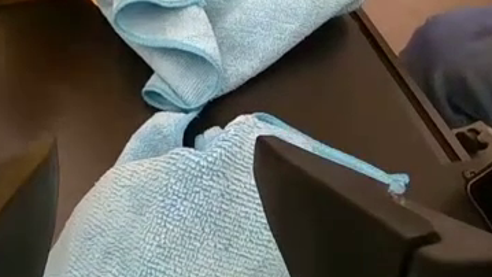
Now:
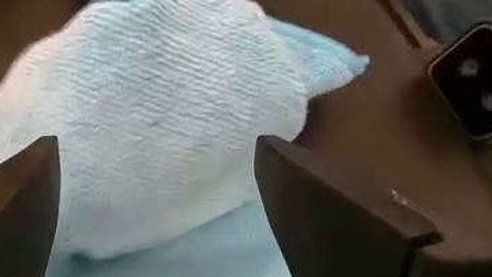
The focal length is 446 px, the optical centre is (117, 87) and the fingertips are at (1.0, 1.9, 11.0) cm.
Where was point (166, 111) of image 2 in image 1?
[234, 239]
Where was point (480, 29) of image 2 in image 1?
out of view
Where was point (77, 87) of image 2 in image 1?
[162, 217]
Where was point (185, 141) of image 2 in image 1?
[248, 263]
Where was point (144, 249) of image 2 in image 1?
out of view
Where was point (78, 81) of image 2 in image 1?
[163, 212]
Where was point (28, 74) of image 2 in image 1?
[118, 197]
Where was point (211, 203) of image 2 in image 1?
out of view
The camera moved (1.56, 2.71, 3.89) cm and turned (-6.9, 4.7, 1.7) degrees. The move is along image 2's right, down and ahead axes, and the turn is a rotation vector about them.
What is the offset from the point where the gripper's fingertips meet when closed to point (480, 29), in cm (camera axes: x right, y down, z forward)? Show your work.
In image 1: out of view, so can't triangulate
Depth by eye ≈ 19.3 cm
Right of the camera ≈ 16.0 cm
Down from the camera ≈ -2.5 cm
From the fingertips = (right, down, depth) − fingertips = (16.0, -2.5, 19.3) − (1.0, 1.9, 11.0) = (15.0, -4.4, 8.3) cm
Is that point where the fingertips would close? no
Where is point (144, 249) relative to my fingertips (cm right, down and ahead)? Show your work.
In image 1: out of view, so can't triangulate
Depth by eye ≈ 19.4 cm
Right of the camera = (x − centre x) × depth / focal length = (144 − 117) × 19.4 / 446 = 1.2 cm
Down from the camera = (y − centre y) × depth / focal length = (249 − 87) × 19.4 / 446 = 7.0 cm
From the fingertips = (right, down, depth) − fingertips = (1.2, 7.0, 19.4) − (1.0, 1.9, 11.0) = (0.2, 5.1, 8.4) cm
Is that point where the fingertips would close? no
